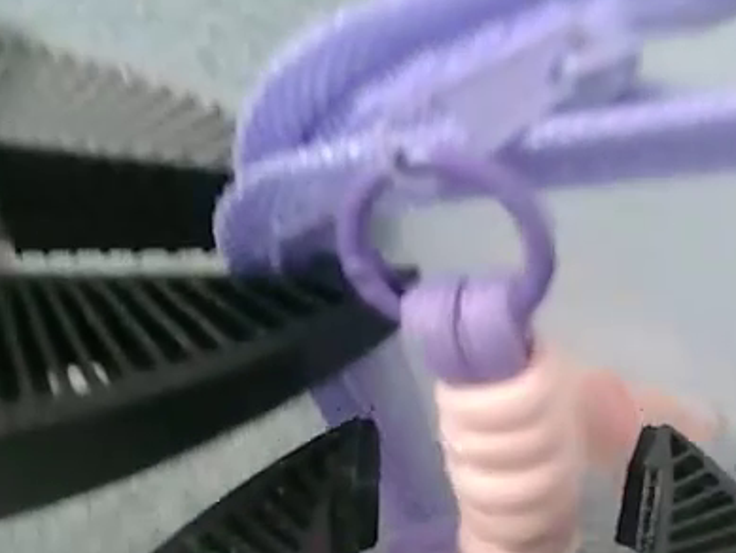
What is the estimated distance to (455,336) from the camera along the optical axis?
0.364 feet

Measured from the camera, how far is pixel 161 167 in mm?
113

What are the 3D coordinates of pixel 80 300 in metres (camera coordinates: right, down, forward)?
(-0.034, 0.003, 0.105)

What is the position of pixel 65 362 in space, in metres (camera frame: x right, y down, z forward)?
(-0.033, 0.010, 0.099)

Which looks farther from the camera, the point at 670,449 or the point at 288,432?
the point at 288,432

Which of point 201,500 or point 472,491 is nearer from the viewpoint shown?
point 472,491

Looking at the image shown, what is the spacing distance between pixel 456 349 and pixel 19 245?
6.3cm

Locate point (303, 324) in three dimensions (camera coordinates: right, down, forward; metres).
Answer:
(-0.008, 0.006, 0.108)

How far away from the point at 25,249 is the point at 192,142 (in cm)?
3.0

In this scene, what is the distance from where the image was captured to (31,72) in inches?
4.77

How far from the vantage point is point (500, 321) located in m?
0.109

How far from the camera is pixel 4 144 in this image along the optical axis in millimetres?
111

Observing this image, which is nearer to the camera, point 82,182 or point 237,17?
point 82,182

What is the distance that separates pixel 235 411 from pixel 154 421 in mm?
10

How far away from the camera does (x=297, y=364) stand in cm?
10.8

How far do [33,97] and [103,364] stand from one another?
0.130 ft

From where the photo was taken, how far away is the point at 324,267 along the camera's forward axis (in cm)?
11.6

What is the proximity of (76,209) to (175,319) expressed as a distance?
0.085 feet

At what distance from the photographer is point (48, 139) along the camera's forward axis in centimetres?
11.1

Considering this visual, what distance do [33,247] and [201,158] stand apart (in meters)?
0.030

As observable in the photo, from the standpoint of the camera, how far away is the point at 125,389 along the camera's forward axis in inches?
3.76

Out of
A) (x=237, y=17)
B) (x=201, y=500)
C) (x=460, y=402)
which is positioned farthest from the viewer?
(x=237, y=17)

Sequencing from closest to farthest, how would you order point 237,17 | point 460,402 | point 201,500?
point 460,402 → point 201,500 → point 237,17
